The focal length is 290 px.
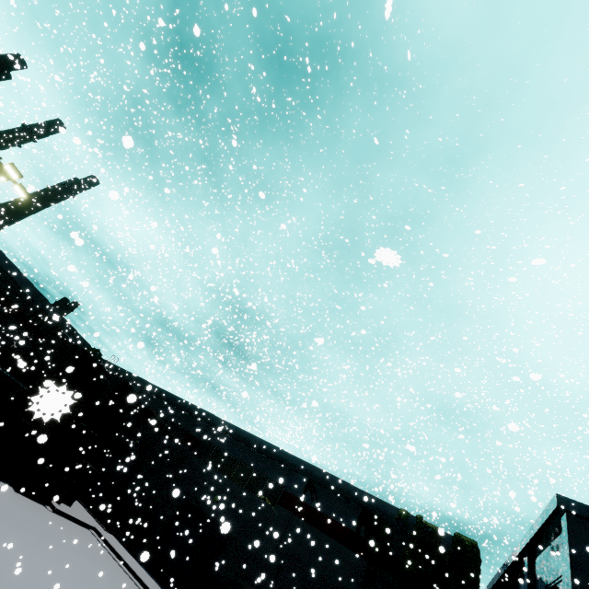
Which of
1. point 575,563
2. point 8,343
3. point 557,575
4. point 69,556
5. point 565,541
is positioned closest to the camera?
point 69,556

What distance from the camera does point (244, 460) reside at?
24766mm

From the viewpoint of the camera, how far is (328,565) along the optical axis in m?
18.4

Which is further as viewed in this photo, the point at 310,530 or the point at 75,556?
the point at 310,530

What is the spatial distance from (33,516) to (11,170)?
17.8 meters

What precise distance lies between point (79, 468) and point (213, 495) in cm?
964

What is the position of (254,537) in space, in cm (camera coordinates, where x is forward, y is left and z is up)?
(2041, 277, -1680)

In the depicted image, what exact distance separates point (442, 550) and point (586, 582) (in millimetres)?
15367

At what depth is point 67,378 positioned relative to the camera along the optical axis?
25.1 meters

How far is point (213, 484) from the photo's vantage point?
23.8 metres

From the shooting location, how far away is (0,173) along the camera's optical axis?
14148 millimetres

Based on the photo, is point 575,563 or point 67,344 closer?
point 575,563

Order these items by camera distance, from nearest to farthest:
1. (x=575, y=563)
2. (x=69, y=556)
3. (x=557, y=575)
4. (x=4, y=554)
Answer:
(x=4, y=554), (x=69, y=556), (x=575, y=563), (x=557, y=575)

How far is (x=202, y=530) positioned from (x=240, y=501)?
127 inches

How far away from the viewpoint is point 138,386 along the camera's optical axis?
1346 inches

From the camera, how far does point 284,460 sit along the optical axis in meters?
23.8

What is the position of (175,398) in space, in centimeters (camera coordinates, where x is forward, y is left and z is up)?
(3150, 1275, -1117)

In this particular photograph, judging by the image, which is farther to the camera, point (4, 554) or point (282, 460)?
point (282, 460)

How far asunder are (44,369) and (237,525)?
18.8m

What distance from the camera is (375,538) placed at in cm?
1881

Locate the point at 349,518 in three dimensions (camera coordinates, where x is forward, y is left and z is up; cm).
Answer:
(1998, -372, -1521)

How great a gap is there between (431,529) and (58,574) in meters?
19.6

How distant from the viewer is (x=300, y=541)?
64.4ft
